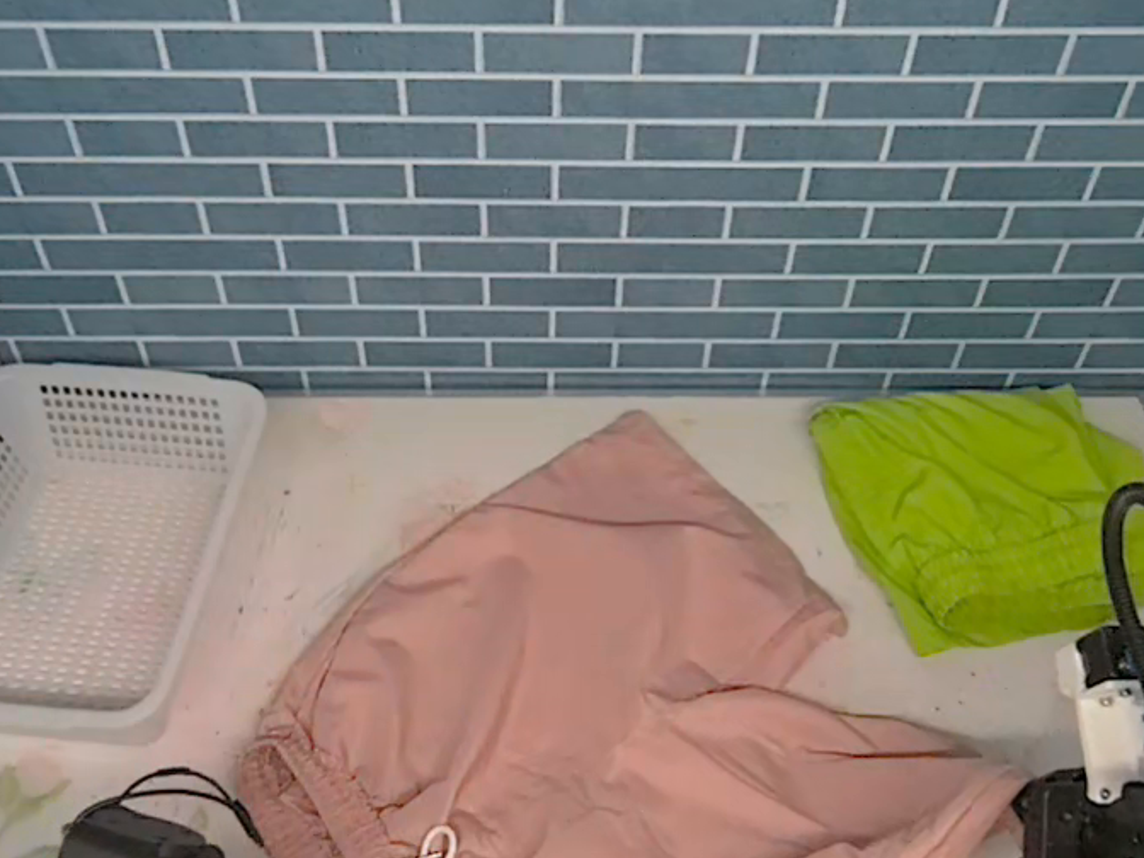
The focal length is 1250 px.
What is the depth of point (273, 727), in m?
0.99
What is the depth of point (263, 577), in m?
1.11
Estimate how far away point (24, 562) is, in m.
1.12
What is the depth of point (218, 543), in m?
1.01
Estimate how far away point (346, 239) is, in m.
1.14
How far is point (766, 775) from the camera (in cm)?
95.4
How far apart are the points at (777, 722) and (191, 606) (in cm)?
46.6
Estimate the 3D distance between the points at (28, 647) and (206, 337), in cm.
35.6
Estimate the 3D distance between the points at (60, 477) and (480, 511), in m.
0.40
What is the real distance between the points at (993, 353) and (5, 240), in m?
0.95
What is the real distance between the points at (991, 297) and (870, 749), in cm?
47.5
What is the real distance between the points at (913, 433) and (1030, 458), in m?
0.11
